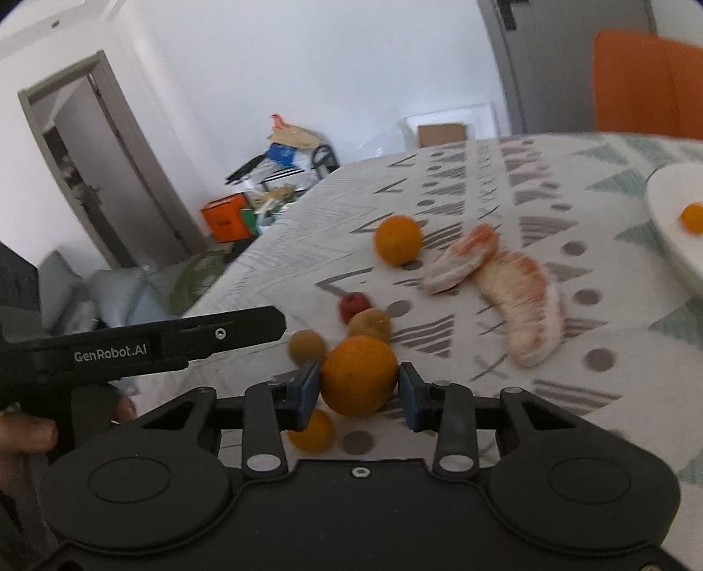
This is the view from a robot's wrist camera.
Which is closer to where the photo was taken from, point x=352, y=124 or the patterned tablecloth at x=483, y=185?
The patterned tablecloth at x=483, y=185

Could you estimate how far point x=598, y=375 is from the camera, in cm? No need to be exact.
13 cm

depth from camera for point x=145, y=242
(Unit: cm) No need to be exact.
247 cm

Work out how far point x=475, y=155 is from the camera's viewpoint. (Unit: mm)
372 mm

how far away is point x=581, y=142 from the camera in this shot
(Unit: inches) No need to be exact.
12 in

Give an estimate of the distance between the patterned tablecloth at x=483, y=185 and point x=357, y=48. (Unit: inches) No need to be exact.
60 in

